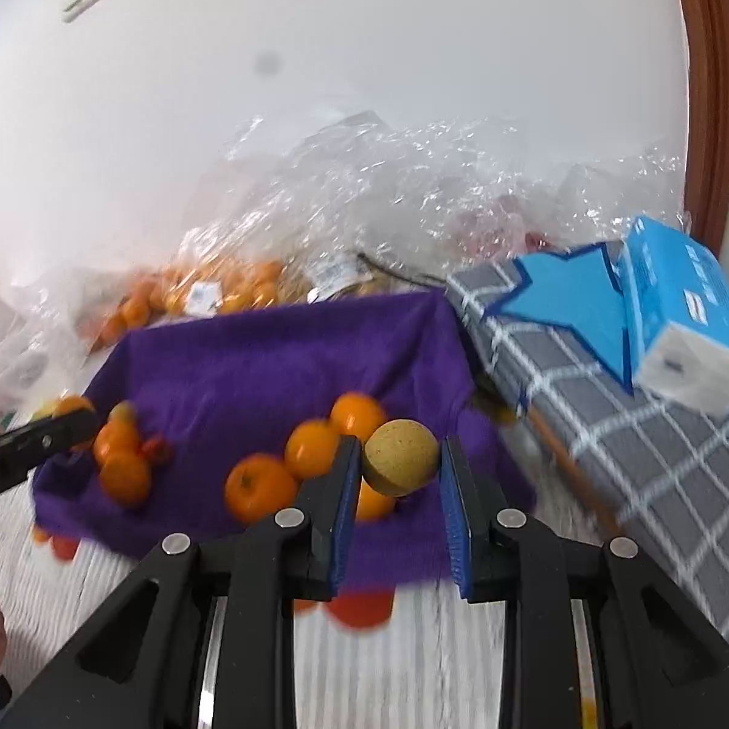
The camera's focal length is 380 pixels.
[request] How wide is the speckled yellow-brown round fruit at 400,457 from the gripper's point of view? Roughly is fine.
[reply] around 26 mm
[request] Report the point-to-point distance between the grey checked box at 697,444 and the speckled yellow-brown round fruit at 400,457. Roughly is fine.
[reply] around 194 mm
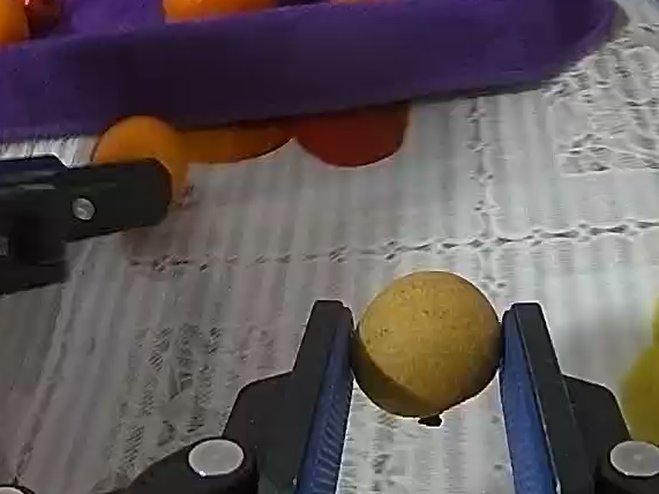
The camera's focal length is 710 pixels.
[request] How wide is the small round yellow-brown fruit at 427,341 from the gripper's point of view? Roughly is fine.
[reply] around 25 mm
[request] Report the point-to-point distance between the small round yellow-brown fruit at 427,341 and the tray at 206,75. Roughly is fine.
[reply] around 152 mm
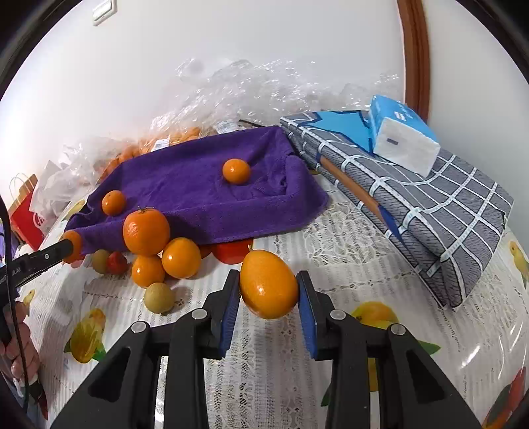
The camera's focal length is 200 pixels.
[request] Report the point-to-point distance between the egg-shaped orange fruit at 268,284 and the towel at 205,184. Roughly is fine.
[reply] around 195 mm
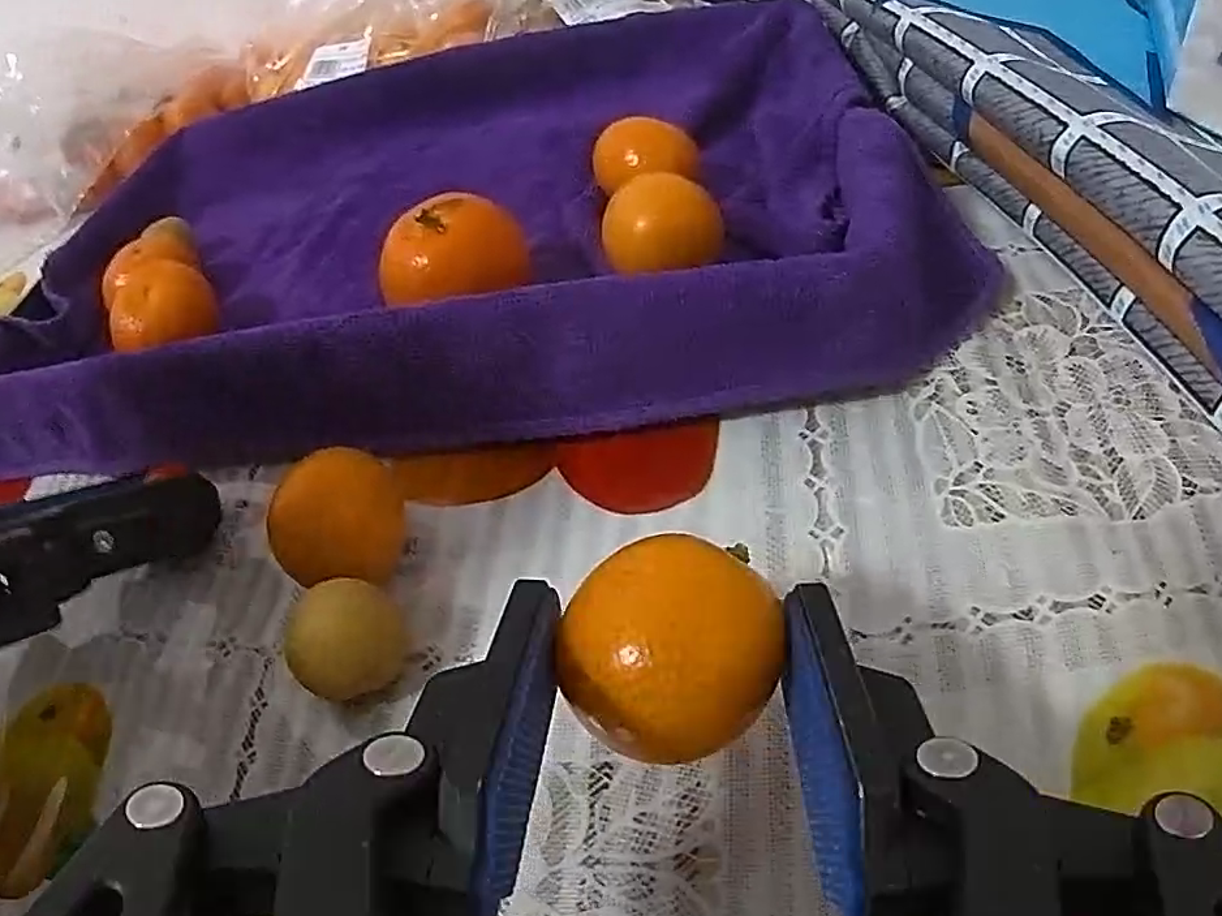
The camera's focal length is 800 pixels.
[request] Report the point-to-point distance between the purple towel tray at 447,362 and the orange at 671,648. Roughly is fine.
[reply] around 106 mm
